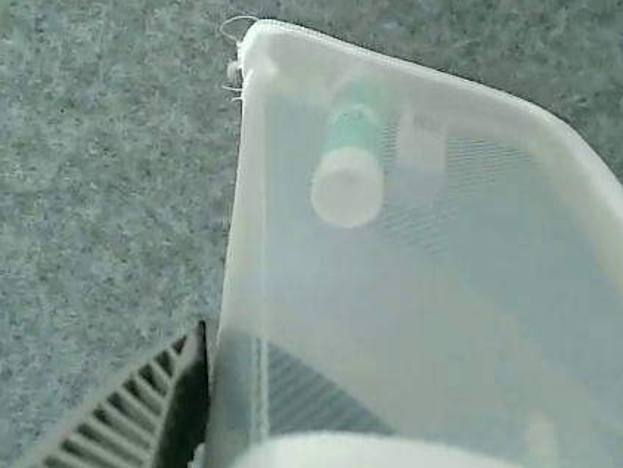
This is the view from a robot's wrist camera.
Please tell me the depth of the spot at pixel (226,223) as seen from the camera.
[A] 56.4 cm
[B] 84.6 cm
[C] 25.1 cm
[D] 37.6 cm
C
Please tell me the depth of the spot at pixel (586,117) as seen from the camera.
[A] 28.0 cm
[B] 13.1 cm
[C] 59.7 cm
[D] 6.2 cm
A
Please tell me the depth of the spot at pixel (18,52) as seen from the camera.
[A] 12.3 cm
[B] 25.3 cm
B
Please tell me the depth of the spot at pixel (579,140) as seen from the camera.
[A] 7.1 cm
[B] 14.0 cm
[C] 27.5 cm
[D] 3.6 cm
C
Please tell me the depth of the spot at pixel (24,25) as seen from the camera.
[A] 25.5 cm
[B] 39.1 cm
A
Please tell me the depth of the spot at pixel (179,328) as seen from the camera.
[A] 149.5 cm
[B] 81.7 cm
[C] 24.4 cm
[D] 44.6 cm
C
